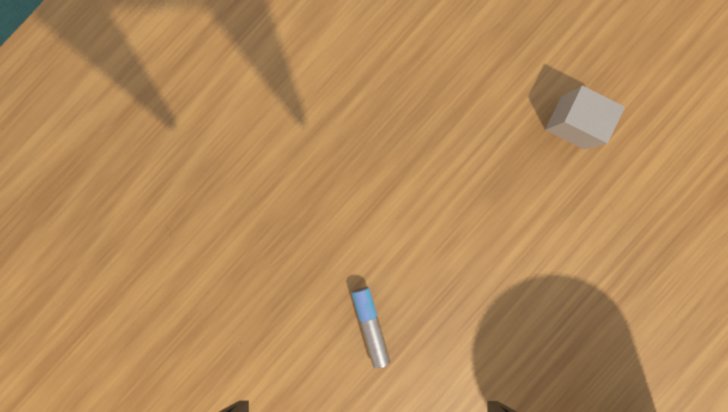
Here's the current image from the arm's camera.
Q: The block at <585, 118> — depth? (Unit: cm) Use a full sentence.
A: The depth of the block at <585, 118> is 23.7cm.
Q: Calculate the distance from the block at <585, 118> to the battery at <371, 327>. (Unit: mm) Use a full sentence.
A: The estimated distance from the battery at <371, 327> to the block at <585, 118> is 160mm.
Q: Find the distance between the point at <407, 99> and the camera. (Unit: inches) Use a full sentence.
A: The camera sees the point at <407, 99> at a depth of 10.2in.
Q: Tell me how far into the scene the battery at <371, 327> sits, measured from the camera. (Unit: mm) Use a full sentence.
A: The battery at <371, 327> lies at roughly 247mm from the camera.
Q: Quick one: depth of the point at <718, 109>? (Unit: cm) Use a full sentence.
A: In camera coordinates, the point at <718, 109> has a depth of 26.3cm.
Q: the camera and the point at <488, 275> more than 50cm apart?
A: No.
